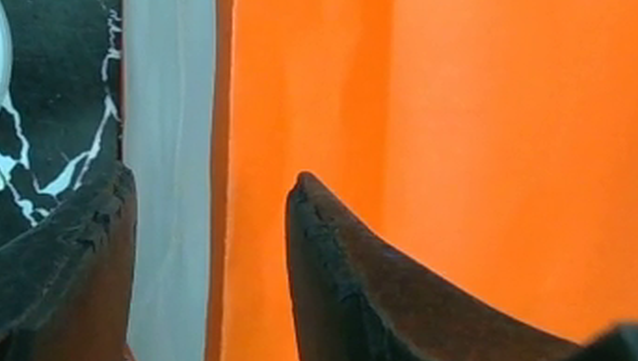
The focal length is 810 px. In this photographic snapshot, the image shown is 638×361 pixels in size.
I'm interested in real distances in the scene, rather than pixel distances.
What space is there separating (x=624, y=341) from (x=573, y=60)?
0.219 m

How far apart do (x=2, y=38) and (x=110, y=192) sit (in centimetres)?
16.0

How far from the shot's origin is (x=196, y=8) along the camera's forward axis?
196mm

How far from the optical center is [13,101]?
0.897ft

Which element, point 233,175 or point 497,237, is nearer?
point 233,175

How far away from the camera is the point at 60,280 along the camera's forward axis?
0.296 feet

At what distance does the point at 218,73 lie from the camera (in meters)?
0.188

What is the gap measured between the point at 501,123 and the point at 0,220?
175mm

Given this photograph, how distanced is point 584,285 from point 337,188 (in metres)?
0.098

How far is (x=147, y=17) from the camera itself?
0.236 metres

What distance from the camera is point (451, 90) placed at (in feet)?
0.730

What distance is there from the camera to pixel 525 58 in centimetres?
23.3

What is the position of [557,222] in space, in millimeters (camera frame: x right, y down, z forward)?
(70, 12, 252)

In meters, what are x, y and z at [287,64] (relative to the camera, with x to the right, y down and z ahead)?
(-0.008, -0.028, 0.192)

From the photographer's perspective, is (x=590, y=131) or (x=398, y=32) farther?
(x=590, y=131)

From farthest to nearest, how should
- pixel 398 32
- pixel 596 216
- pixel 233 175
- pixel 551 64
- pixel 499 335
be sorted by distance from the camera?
1. pixel 596 216
2. pixel 551 64
3. pixel 398 32
4. pixel 233 175
5. pixel 499 335

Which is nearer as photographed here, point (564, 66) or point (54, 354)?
point (54, 354)

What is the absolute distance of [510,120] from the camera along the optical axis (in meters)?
0.235

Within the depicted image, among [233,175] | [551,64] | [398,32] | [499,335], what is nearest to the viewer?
[499,335]

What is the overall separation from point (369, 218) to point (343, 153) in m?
0.020

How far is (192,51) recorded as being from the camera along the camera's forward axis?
199 millimetres

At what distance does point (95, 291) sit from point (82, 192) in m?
0.028

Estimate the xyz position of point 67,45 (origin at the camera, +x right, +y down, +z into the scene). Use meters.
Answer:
(-0.089, -0.048, 0.274)
